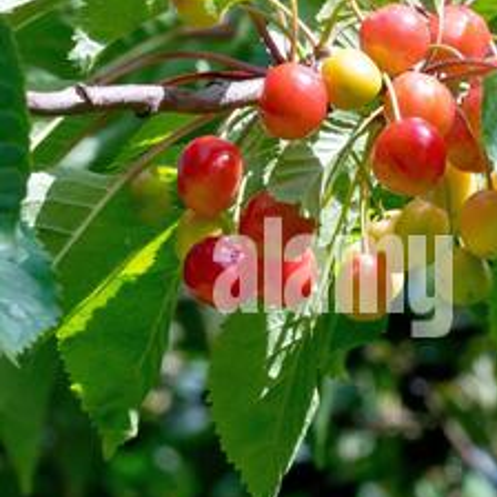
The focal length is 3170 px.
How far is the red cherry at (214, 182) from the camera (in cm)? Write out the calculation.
Edge pixels: (209, 135), (209, 219)
Actual size ~ 2.1 cm
Size in pixels = 219 - 135 = 84 px
Distance from the camera = focal length * actual size / size in pixels = 3170 * 2.1 / 84 = 79.2 cm
